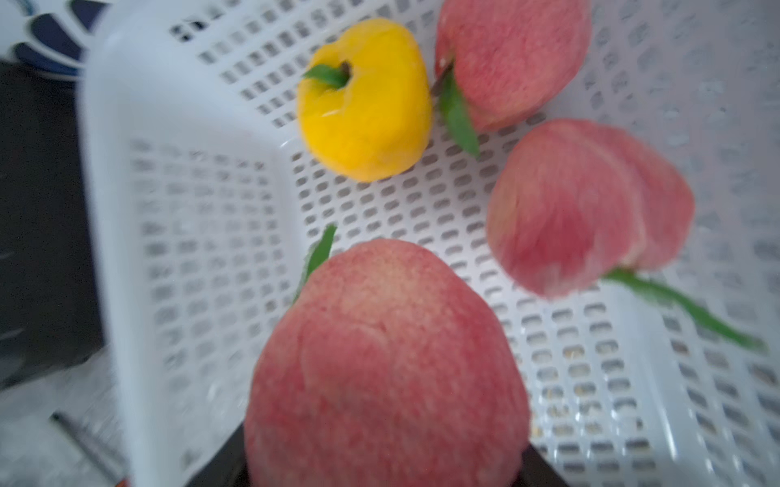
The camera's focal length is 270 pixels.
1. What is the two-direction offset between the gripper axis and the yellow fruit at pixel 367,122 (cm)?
Move the gripper 0.7 cm left and 7.5 cm up.
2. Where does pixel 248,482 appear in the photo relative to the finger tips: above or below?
In the photo, pixel 248,482 is below the finger tips.
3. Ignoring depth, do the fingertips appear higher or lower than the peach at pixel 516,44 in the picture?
The fingertips are lower in the picture.
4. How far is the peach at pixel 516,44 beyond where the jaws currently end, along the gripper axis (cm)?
7.6 cm more.
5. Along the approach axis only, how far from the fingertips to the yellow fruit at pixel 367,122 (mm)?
The yellow fruit at pixel 367,122 is 83 mm ahead.
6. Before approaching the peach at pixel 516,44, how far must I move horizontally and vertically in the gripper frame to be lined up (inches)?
To line the gripper up with the peach at pixel 516,44 in its own frame, it should move 2.3 in right and 4.1 in up.
